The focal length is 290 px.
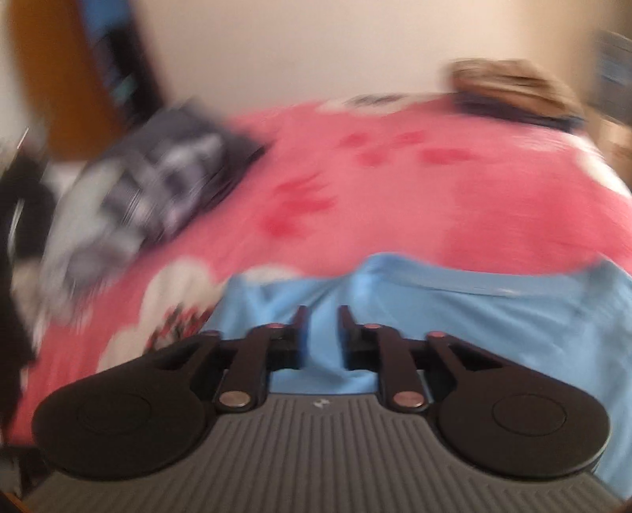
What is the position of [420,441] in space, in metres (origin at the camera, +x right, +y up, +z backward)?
(0.018, -0.036, -0.044)

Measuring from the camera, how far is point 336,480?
0.036 m

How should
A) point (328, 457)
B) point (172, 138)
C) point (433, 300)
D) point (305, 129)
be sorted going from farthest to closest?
point (305, 129)
point (172, 138)
point (433, 300)
point (328, 457)

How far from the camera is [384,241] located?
0.263 m

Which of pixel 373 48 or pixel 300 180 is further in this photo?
pixel 373 48

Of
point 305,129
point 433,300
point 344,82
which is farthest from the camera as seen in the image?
point 344,82

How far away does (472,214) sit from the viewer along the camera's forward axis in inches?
10.18

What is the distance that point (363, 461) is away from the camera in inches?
1.58

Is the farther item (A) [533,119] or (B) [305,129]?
(B) [305,129]

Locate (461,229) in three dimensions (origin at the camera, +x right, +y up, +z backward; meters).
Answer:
(0.128, 0.016, -0.249)

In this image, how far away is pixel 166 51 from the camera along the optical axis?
1.330 meters

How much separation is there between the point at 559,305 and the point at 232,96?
1717mm

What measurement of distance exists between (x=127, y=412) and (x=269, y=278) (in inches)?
8.47

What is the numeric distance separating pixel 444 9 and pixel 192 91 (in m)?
1.461

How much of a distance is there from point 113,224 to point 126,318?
0.102 m

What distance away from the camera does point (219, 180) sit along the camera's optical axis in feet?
1.173

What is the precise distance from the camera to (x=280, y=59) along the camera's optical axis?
124.0 cm

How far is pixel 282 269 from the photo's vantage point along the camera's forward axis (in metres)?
0.266

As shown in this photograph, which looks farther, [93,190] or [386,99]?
[386,99]

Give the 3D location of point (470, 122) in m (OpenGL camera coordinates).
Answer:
(0.244, 0.203, -0.408)

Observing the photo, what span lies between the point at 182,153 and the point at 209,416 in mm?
356

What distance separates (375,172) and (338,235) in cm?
12.0

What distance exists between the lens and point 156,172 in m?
0.296
